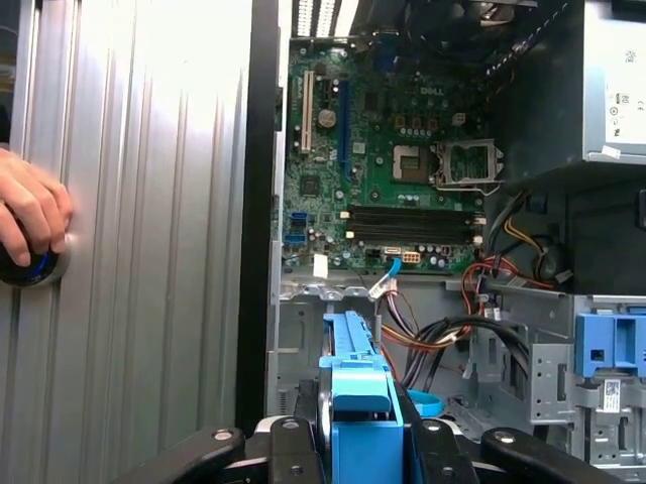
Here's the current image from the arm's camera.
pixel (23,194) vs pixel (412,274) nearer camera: Pixel (23,194)
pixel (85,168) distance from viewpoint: 0.431 m
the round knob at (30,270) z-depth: 0.389 m
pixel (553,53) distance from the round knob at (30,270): 0.531 m
